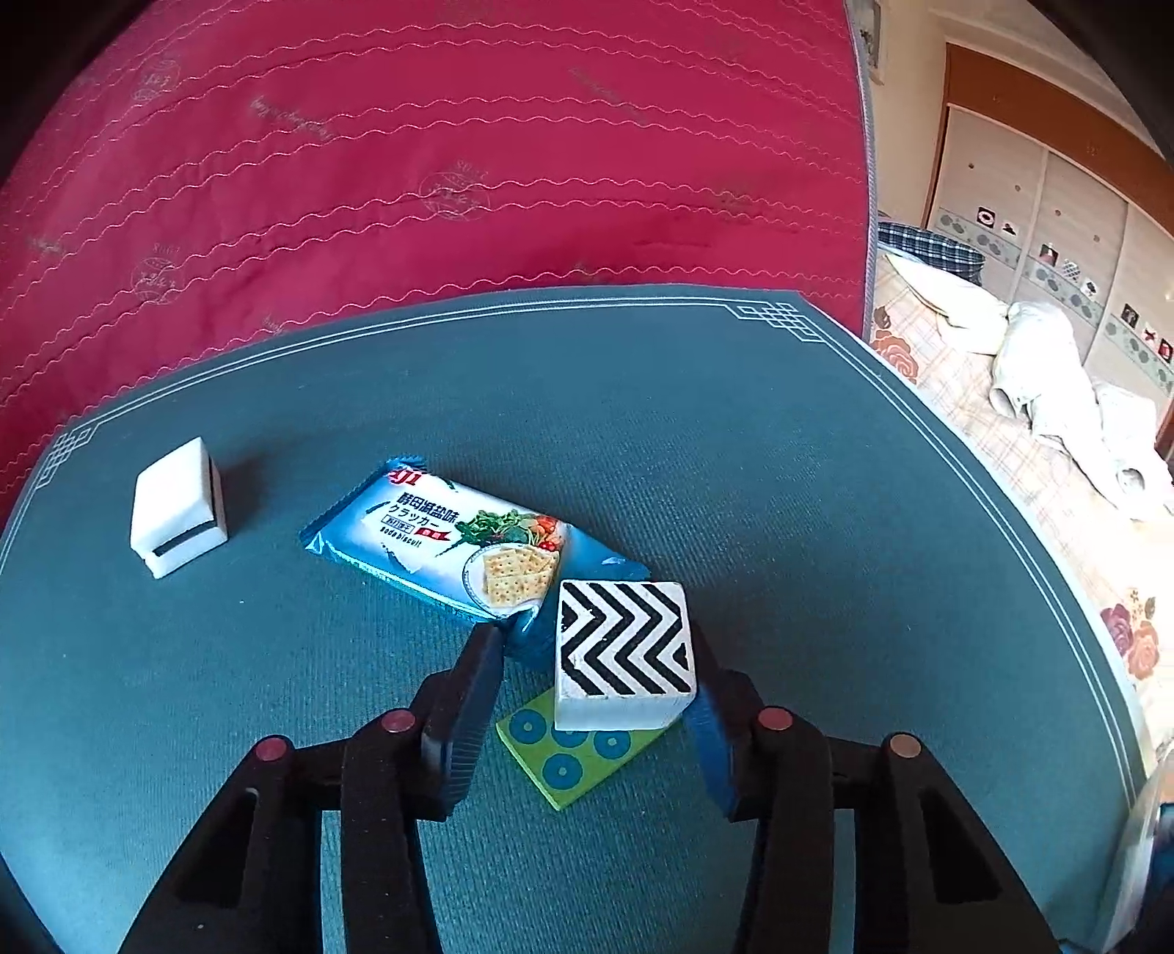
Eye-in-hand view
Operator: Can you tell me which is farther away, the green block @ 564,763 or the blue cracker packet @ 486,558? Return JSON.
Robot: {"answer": "blue cracker packet"}
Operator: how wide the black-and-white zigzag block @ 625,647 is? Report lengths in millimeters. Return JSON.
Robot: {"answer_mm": 30}
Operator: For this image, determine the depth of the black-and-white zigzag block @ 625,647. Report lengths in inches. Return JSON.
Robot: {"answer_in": 3.8}
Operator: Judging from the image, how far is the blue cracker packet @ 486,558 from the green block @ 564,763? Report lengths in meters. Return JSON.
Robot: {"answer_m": 0.064}
